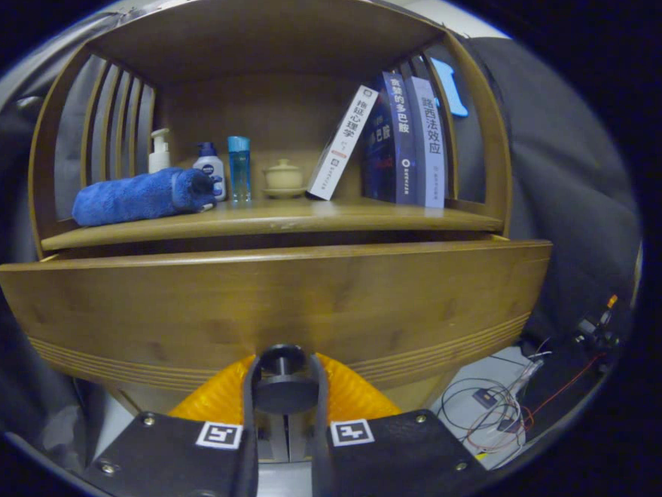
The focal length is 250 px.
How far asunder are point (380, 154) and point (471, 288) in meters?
0.316

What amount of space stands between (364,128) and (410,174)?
0.189 m

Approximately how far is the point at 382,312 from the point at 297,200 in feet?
0.926

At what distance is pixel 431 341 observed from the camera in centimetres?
17.1

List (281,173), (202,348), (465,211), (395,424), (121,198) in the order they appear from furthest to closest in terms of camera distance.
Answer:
(281,173), (465,211), (121,198), (202,348), (395,424)

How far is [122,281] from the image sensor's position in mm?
106

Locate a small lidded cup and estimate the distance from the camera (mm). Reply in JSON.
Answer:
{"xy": [284, 176], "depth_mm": 406}

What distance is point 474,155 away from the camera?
691 mm

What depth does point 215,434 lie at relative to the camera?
5.1cm

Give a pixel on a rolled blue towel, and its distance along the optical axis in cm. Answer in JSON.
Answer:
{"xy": [139, 195], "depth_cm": 19.6}

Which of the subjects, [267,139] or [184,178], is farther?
[267,139]

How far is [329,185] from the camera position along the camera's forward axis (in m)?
0.373

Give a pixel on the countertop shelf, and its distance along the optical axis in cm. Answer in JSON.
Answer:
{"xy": [282, 218], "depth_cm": 19.1}

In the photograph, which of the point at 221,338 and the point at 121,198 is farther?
the point at 121,198

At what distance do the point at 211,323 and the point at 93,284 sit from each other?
0.286 feet

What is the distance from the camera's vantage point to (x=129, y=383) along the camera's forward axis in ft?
0.388

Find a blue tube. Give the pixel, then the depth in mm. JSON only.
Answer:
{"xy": [239, 167], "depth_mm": 407}

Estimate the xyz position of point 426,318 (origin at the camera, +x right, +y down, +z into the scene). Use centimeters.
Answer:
(7.1, 5.5, 16.2)

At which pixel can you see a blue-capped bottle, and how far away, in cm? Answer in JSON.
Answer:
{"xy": [209, 166], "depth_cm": 39.8}

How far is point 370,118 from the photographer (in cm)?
40.7

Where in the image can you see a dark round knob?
(282, 376)

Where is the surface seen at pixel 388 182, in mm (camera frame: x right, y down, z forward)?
(96, -121, 380)

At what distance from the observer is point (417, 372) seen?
0.172 m
